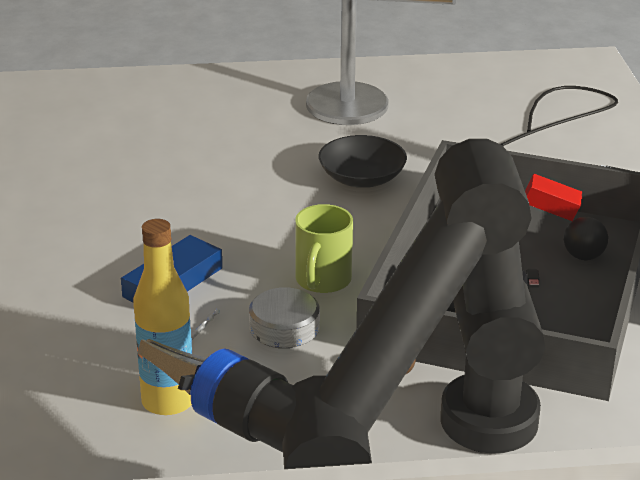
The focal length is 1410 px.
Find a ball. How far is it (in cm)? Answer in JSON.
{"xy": [585, 238], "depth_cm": 179.5}
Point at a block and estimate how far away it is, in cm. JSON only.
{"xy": [553, 197], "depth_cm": 180.8}
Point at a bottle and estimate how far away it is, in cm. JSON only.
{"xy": [161, 318], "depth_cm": 149.8}
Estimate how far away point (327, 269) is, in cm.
175.2
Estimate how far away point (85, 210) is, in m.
1.933
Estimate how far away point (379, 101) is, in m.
2.180
